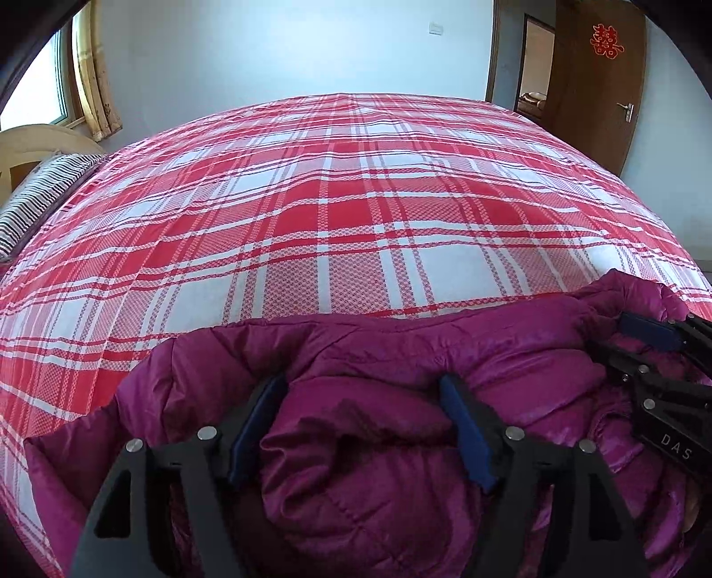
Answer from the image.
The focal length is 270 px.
**Given the surface at x=500, y=219 and the surface at x=198, y=105, return the one farther from the camera.**
The surface at x=198, y=105.

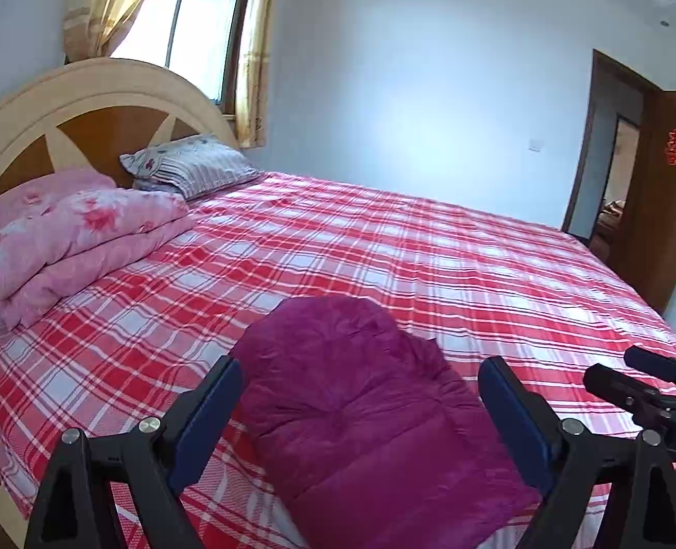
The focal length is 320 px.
**Given the surface at x=133, y=193 and the surface at x=227, y=28, return the one farther from the camera.**
The surface at x=227, y=28.

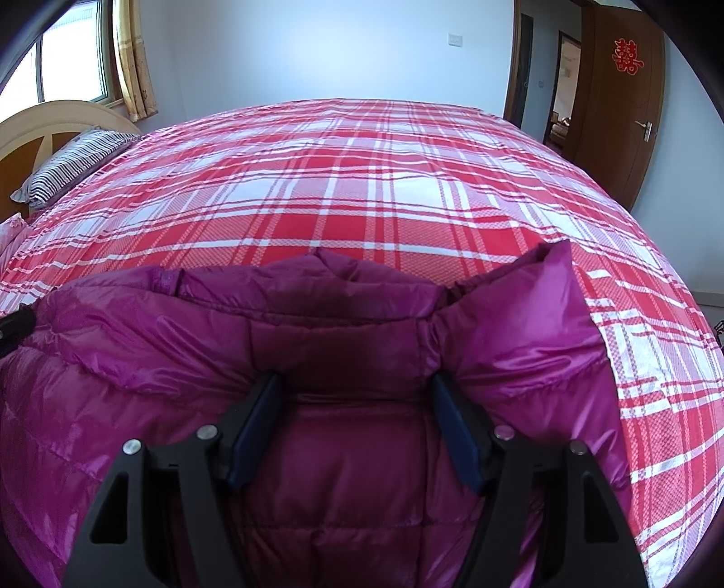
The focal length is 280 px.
**Given the surface at x=437, y=214 and the surface at x=250, y=395, return the one farther from the camera.**
The surface at x=437, y=214.

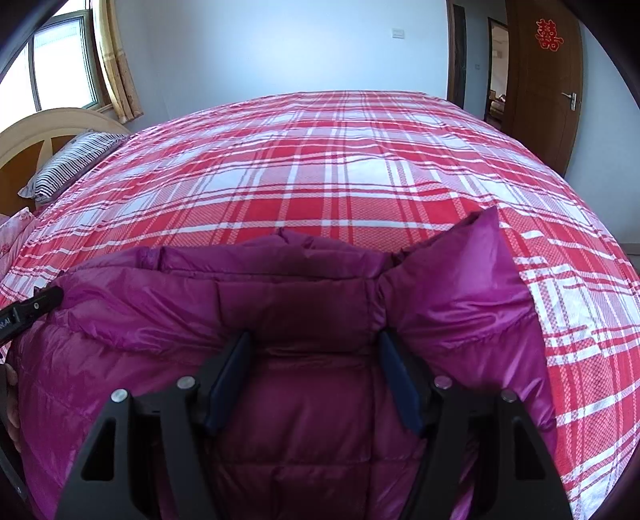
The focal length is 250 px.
**Given the surface at x=239, y=98 and the surface at x=229, y=431, return the one farther from the camera.**
The surface at x=239, y=98.

